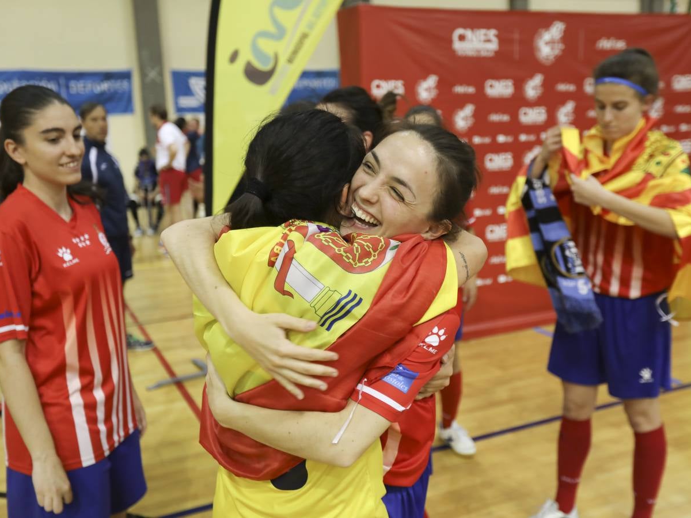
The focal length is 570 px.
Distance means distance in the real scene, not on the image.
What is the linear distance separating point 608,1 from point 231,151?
1251 centimetres

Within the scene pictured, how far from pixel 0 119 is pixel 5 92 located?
8.26m

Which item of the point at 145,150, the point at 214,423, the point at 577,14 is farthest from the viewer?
the point at 145,150

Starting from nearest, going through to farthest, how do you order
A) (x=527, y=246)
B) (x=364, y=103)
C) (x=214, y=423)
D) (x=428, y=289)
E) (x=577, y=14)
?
(x=428, y=289) → (x=214, y=423) → (x=364, y=103) → (x=527, y=246) → (x=577, y=14)

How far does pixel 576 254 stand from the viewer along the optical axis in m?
1.90

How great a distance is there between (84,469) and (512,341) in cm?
320

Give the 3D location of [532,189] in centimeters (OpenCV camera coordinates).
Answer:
(67, -25, 203)

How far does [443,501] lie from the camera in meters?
2.32

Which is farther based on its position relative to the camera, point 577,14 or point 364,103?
point 577,14

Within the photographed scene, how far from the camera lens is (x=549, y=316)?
439 cm

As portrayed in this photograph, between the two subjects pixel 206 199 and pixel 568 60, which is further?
pixel 568 60

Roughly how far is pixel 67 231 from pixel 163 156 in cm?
629

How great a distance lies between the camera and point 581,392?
1979mm

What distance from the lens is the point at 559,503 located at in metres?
2.11

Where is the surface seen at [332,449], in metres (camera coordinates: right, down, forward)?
(-0.02, 0.27, 0.81)

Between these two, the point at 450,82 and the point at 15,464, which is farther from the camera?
the point at 450,82

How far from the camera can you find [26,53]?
869cm

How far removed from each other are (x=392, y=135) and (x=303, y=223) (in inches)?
13.7

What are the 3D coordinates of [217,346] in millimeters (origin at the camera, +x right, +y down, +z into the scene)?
(-193, 132, 861)

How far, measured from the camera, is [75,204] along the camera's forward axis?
1.60 meters

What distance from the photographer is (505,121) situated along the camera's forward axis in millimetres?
3978

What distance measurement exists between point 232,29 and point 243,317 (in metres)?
1.79

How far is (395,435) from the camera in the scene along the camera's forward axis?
46.3 inches
